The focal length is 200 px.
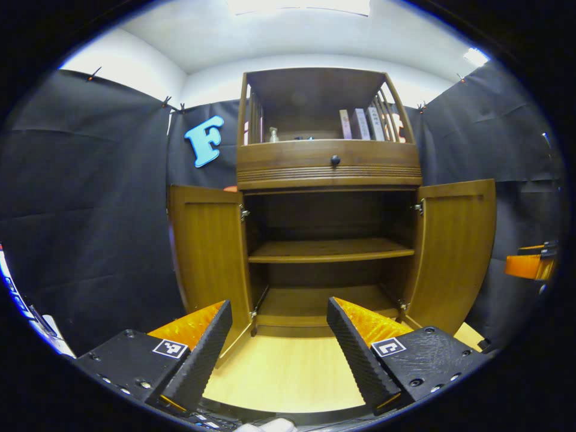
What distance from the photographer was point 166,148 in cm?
94.8

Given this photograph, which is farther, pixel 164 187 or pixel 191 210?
pixel 164 187

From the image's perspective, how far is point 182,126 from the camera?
3.200 ft

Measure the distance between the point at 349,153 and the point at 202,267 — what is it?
469 millimetres

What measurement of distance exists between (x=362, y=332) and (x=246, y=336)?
0.58 metres

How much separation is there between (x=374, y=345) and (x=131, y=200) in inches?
41.64

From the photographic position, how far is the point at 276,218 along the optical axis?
0.85m

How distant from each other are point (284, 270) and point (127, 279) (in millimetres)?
791

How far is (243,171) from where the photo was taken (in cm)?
50.4

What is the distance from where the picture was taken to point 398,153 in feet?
1.49

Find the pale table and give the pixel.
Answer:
(285,374)

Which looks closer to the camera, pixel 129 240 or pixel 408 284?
pixel 408 284

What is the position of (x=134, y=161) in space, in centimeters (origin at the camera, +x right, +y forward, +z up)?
(-79.3, 71.7, 32.7)

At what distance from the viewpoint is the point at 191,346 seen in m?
0.07

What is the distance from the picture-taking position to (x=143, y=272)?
2.424 feet

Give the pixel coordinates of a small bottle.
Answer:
[274, 135]

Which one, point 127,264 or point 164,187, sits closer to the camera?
point 127,264

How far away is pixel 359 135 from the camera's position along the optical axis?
0.66 metres

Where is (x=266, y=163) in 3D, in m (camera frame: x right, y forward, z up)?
(-0.059, 0.499, 0.162)
